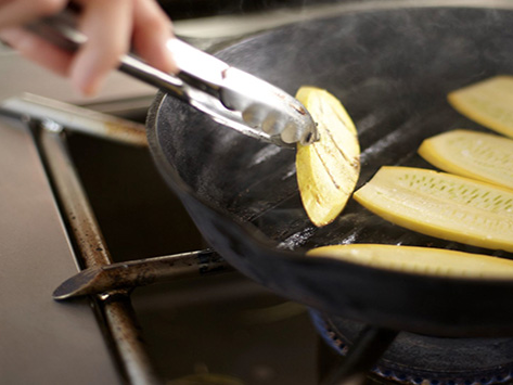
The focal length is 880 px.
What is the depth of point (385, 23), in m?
0.564
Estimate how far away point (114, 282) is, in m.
0.401
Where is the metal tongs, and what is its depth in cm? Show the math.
Position in the image: (206, 87)
Opposite edges: (35, 22), (315, 130)
Apparent size = √((315 - 35)² + (130 - 22)²) = 300 px
Real size ≈ 12.5 cm
Depth = focal length · real size / apparent size = 880 · 12.5 / 300 = 36.7 cm
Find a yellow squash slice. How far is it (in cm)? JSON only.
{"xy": [498, 219], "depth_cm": 44.6}
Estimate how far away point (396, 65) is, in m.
0.575
